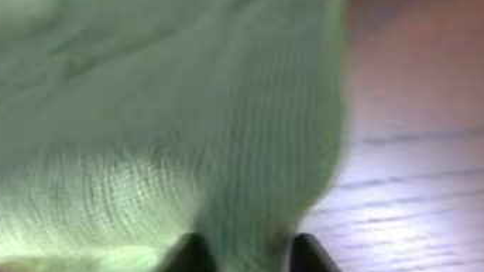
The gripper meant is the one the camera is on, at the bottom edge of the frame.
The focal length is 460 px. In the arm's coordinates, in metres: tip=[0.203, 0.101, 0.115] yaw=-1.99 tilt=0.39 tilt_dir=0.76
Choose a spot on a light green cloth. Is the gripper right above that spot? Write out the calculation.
Light green cloth: pixel (88, 110)
Spot straight below the gripper: (345, 104)
Offset right in the picture ~ -0.111 m
Offset up in the picture ~ -0.004 m
Picture right, in the arm's axes = (cos(yaw), sin(yaw)) = (cos(-1.99), sin(-1.99)) = (-0.407, -0.913)
Picture up, in the arm's axes = (-sin(yaw), cos(yaw)) = (0.913, -0.407)
Move = offset right * picture right + offset up * picture up = -0.111 * (-0.407, -0.913) + (-0.004) * (0.913, -0.407) = (0.042, 0.103) m
Goal = tip + move = (0.203, 0.101) + (0.042, 0.103) = (0.245, 0.204) m
Distance to move = sqrt(0.042**2 + 0.103**2) = 0.111 m
Lined up (within 0.02 m)? 0.111 >= 0.02, so no
